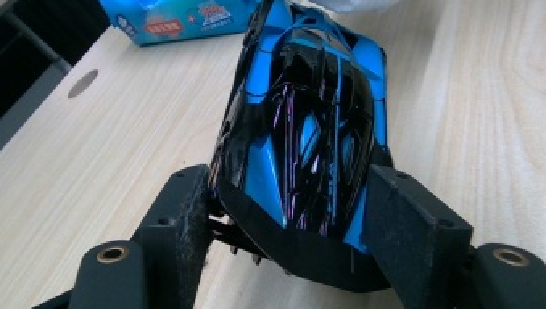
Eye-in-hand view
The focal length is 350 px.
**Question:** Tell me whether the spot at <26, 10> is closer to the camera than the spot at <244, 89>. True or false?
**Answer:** false

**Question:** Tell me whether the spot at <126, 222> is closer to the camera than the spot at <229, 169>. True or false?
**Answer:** false

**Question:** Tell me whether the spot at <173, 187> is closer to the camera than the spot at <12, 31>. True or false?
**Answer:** true

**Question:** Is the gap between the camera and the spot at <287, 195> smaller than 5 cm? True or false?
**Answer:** false

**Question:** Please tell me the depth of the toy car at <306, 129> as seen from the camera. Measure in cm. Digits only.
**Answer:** 10.1

